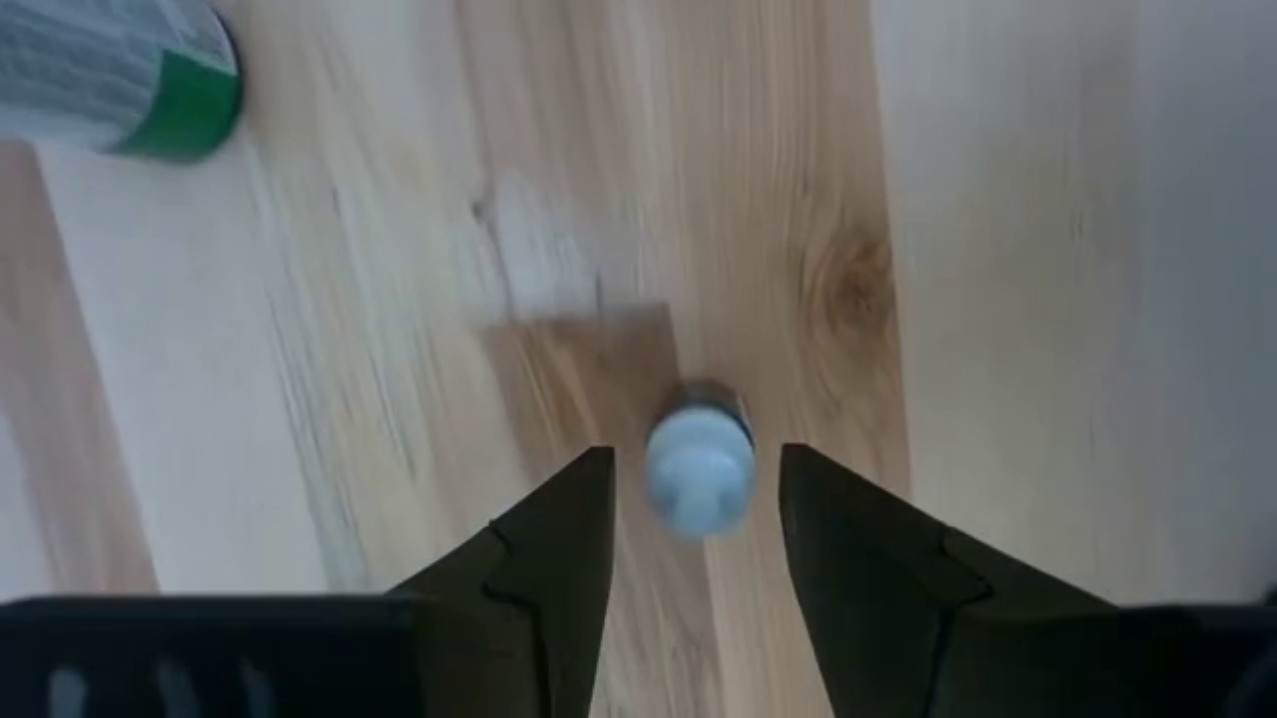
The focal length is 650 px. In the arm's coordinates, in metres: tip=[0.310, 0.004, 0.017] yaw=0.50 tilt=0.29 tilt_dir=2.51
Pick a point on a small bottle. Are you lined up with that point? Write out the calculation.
Small bottle: pixel (699, 457)
Spot straight below the gripper: (703, 478)
Offset right in the image ~ 0.000 m
Offset up in the image ~ 0.006 m
Image right, in the arm's axes = (cos(yaw), sin(yaw)) = (cos(0.50), sin(0.50)) = (0.878, 0.479)
Image up, in the arm's axes = (-sin(yaw), cos(yaw)) = (-0.479, 0.878)
Move = offset right * image right + offset up * image up = 0.000 * (0.878, 0.479) + 0.006 * (-0.479, 0.878) = (-0.003, 0.005) m
Target = tip + move = (0.310, 0.004) + (-0.003, 0.005) = (0.307, 0.009) m
Length of the move = sqrt((-0.003)**2 + 0.005**2) = 0.006 m
Lined up (within 0.02 m)? 0.006 < 0.02, so yes
